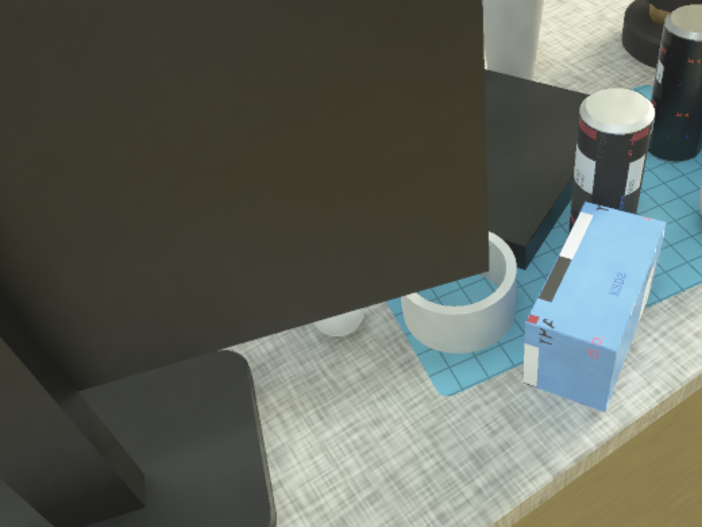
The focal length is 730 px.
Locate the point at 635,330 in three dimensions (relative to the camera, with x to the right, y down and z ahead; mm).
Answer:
(214, 50, 531)

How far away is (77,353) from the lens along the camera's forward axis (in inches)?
16.54

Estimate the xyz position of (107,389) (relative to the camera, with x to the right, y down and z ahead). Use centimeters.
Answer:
(-18.4, 9.6, 57.1)

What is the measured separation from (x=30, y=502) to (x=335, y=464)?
190mm

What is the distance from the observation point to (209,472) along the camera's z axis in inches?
20.02

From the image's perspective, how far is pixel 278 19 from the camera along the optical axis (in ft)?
1.013

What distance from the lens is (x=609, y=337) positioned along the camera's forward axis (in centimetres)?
45.2

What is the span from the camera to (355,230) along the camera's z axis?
403 mm

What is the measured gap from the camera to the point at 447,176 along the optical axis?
0.391 m

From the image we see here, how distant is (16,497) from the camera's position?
1.709ft

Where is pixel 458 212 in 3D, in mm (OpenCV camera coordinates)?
(62, -29, 412)

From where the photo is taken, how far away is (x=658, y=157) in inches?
25.85

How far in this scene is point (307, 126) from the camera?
0.349 meters

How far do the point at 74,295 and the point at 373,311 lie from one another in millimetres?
261
